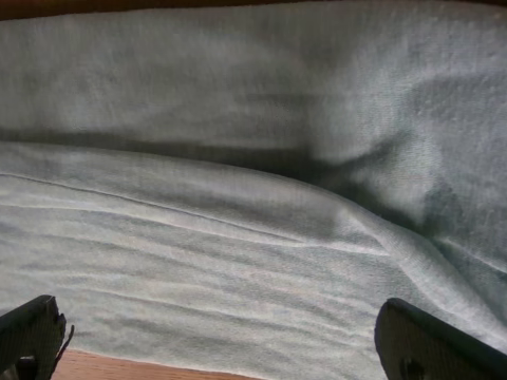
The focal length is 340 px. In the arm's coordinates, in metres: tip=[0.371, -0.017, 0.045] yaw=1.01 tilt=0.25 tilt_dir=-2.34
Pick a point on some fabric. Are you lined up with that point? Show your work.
Fabric: pixel (227, 172)
Where the gripper would land: (251, 225)
Offset right in the picture ≈ -0.011 m
Offset up in the picture ≈ 0.023 m
Picture right, in the arm's axes = (cos(yaw), sin(yaw)) = (cos(1.01), sin(1.01)) = (0.532, 0.847)
Picture up, in the arm's axes = (-sin(yaw), cos(yaw)) = (-0.847, 0.532)
Move = offset right × picture right + offset up × picture up = -0.011 × (0.532, 0.847) + 0.023 × (-0.847, 0.532) = (-0.025, 0.003) m
Target = tip + move = (0.371, -0.017) + (-0.025, 0.003) = (0.346, -0.014) m
Length of the move = √((-0.025)² + 0.003²) = 0.025 m
Lined up (within 0.02 m)? 0.025 ≥ 0.02, so no
